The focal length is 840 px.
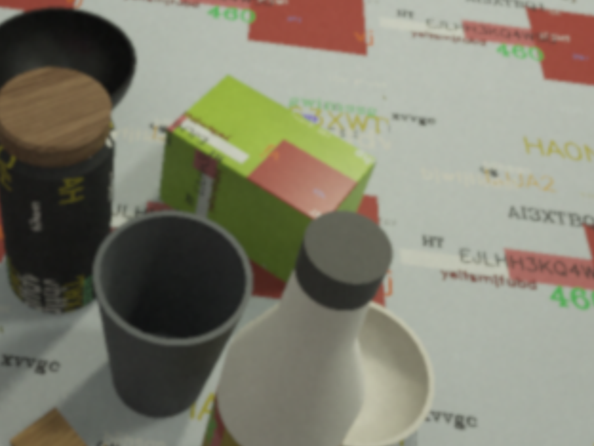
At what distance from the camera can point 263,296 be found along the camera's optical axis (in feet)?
1.790

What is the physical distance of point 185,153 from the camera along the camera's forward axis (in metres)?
0.526

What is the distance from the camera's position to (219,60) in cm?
67.3

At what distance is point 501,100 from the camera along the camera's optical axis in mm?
706

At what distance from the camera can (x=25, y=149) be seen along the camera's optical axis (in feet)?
1.277

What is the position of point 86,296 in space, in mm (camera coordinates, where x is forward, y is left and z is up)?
(499, 127, -45)

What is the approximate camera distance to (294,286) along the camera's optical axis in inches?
11.85

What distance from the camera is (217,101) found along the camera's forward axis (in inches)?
21.36

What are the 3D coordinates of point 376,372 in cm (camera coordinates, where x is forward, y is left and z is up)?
(52.4, -4.6, -9.0)

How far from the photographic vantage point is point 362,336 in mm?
531

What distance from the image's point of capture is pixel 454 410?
20.66 inches
